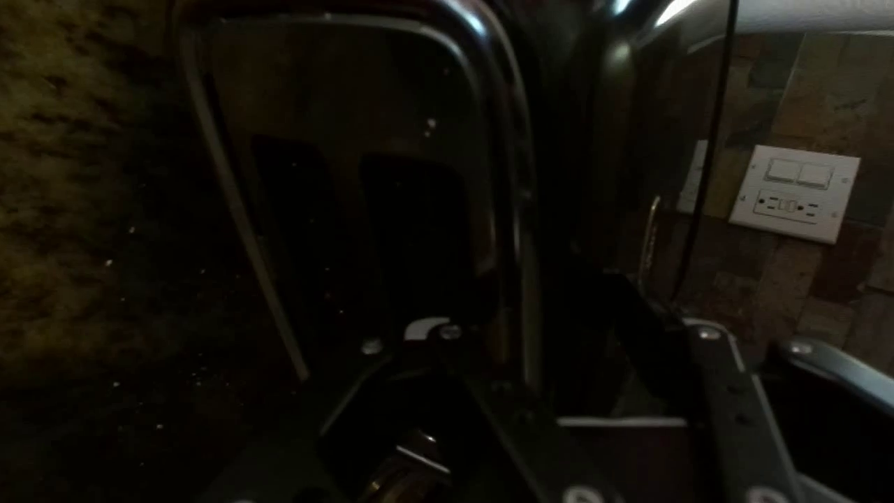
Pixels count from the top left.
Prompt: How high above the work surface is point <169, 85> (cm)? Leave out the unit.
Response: 0.0

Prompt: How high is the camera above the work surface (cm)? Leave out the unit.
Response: 23.8

